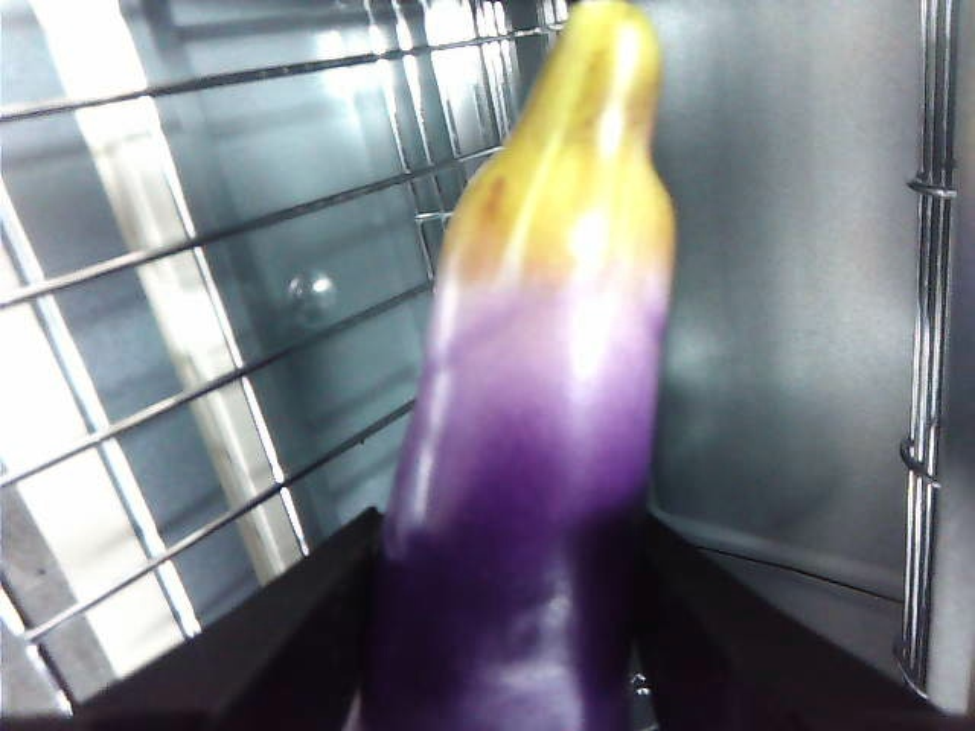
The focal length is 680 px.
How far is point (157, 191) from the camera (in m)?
0.176
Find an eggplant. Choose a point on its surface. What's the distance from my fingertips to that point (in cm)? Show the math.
Where the fingertips would meet: pixel (505, 528), depth ≈ 12.3 cm
Eggplant: pixel (503, 623), depth ≈ 9.1 cm
Ahead = object depth − fingertip depth = 9.1 − 12.3 = -3.2 cm
Right of the fingertips ≈ 0.0 cm
Down from the fingertips ≈ 0.5 cm
Straight-line distance = √(ahead² + right² + down²) = √((-3.2)² + 0.0² + 0.5²) = 3.2 cm
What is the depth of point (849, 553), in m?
0.259
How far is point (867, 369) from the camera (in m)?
0.233
